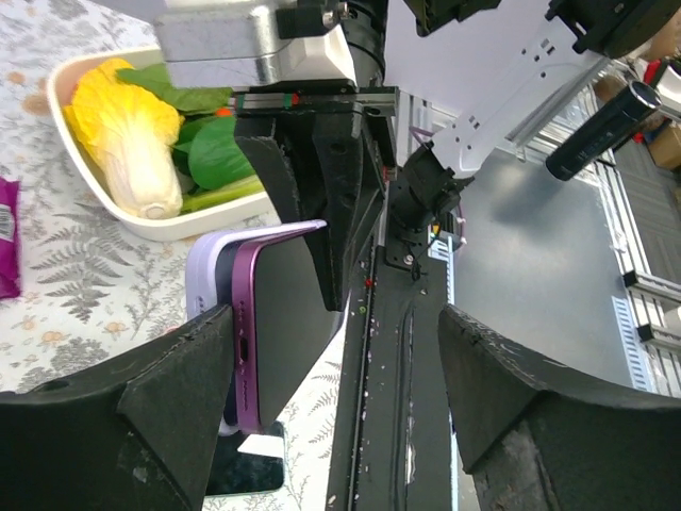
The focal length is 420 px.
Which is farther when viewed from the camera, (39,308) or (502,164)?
(502,164)

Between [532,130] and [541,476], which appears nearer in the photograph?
[541,476]

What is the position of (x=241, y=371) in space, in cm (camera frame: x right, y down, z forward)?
(-3.5, 3.9, 14.3)

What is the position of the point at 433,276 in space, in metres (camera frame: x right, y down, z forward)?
(0.141, 0.026, 0.637)

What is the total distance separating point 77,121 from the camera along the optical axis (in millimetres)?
486

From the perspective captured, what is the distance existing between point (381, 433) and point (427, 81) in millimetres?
655

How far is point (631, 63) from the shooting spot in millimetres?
1148

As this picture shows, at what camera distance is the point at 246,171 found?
1.798 ft

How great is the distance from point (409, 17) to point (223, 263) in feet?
2.36

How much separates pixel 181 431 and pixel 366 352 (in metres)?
0.46

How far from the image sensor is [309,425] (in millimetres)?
478

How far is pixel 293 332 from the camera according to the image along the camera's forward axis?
18.4 cm

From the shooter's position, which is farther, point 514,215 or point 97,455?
point 514,215

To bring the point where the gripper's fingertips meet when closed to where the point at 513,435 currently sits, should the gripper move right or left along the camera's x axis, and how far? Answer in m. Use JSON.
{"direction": "right", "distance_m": 0.037}

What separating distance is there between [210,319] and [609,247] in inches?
35.44

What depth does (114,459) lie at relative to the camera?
0.222 feet

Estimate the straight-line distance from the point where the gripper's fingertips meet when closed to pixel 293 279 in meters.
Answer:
0.04

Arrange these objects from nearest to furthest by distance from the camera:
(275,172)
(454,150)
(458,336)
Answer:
1. (458,336)
2. (275,172)
3. (454,150)

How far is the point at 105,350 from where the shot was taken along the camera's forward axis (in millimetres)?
445

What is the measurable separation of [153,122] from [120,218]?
13.4cm

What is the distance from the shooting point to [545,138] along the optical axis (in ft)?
3.04

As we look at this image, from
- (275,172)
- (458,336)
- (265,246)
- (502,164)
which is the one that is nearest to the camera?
(458,336)

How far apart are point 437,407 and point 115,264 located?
43.8cm

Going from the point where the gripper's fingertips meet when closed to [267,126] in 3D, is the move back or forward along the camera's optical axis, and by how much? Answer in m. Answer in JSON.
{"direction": "forward", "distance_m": 0.036}

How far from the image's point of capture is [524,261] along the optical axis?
0.72 meters

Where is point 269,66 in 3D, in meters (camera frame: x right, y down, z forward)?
(-0.024, -0.063, 0.134)

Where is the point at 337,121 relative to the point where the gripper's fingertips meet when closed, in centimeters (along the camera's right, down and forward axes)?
(0.0, -7.8, 2.9)
